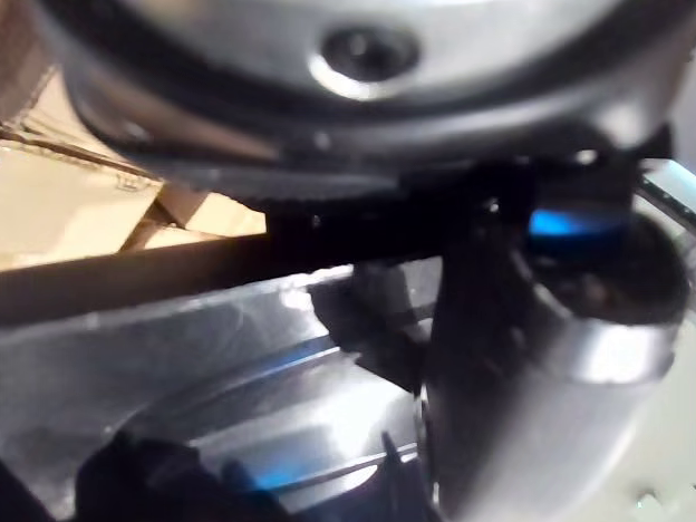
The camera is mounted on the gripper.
<question>From where the camera stands, is the spot at (400, 475) or the spot at (27, 356) closer?
(A) the spot at (400, 475)
(B) the spot at (27, 356)</question>
<answer>(B) the spot at (27, 356)</answer>
<question>What depth does the camera see the spot at (305, 446) at?
(A) 0.049 meters
(B) 0.091 meters</question>
<answer>(B) 0.091 meters</answer>
<question>Calculate the distance from the spot at (399, 505) to the spot at (305, 446).
(A) 0.068 meters
(B) 0.038 meters</question>
<answer>(B) 0.038 meters</answer>
<question>Q: distance between the spot at (380, 474) and the spot at (58, 98)?
(A) 0.311 meters
(B) 0.138 meters
(C) 0.092 meters
(D) 0.207 meters</question>
<answer>(A) 0.311 meters</answer>
<question>Give me the depth of the spot at (450, 143).
(A) 0.026 meters
(B) 0.047 meters</question>
<answer>(B) 0.047 meters</answer>
<question>Which sits closer to the camera, the spot at (58, 98) or the spot at (380, 474), in this frame?
(A) the spot at (380, 474)
(B) the spot at (58, 98)</question>
<answer>(A) the spot at (380, 474)</answer>
<question>Taking depth into account, what's the distance between the spot at (400, 475) and the spot at (27, 356)?
(A) 0.097 meters
(B) 0.067 meters
(C) 0.046 meters
(D) 0.031 meters</question>
<answer>(A) 0.097 meters</answer>
